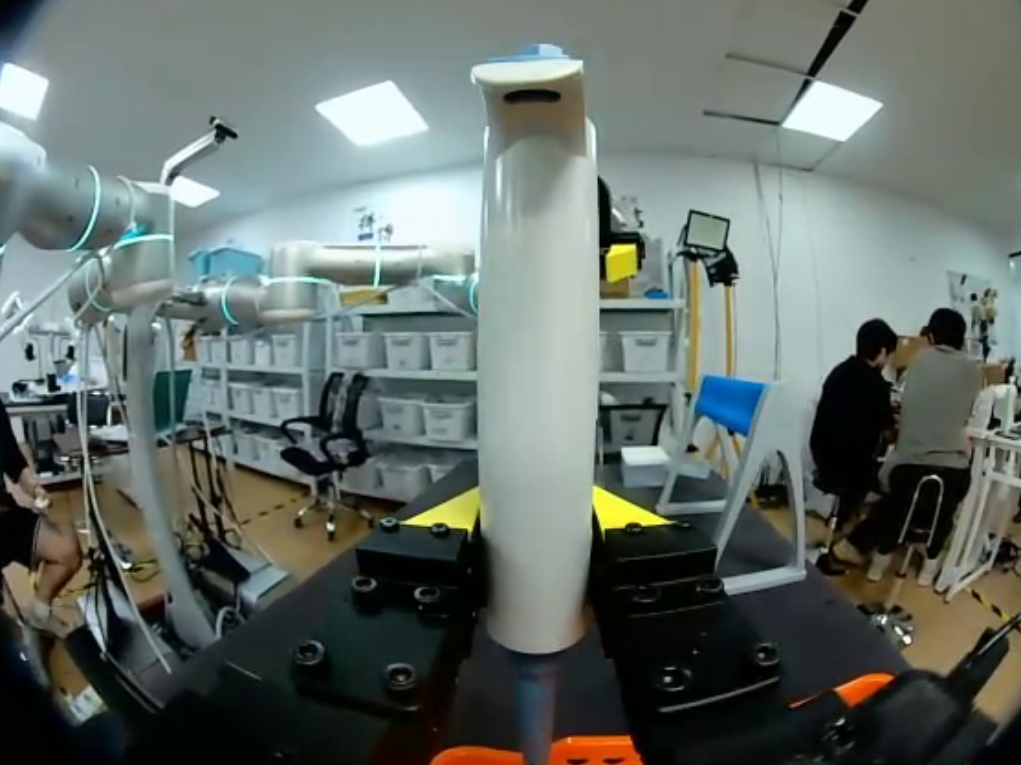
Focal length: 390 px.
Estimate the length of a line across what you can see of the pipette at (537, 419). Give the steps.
True span: about 2.3 cm
Edge pixels: (477, 421), (596, 419)
Span in pixels = sqrt((596 - 477)^2 + (421 - 419)^2) = 119 px
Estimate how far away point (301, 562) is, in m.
1.480
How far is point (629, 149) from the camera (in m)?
2.626
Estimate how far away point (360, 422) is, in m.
2.373
